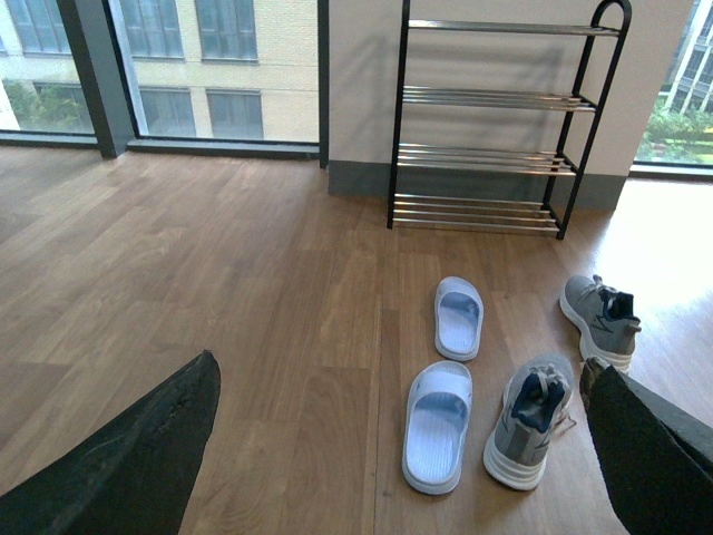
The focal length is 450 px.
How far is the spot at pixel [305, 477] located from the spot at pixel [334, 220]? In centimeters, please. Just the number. 81.6
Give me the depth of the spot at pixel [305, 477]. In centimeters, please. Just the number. 63.3
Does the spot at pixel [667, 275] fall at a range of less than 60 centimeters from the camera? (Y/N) N
